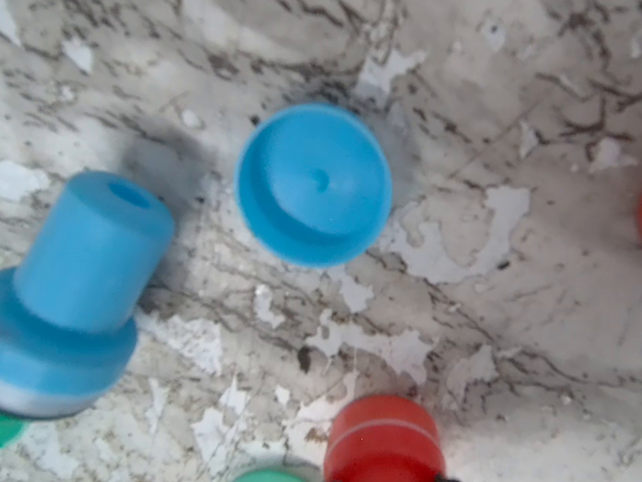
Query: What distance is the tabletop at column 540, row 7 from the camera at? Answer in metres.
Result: 0.073
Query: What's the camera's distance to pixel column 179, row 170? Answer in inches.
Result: 3.6
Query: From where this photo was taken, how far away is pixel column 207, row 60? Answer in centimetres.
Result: 8.2
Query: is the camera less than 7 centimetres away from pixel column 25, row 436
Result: no
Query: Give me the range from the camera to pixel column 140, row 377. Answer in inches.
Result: 4.3
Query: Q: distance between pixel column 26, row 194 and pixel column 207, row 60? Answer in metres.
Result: 0.043
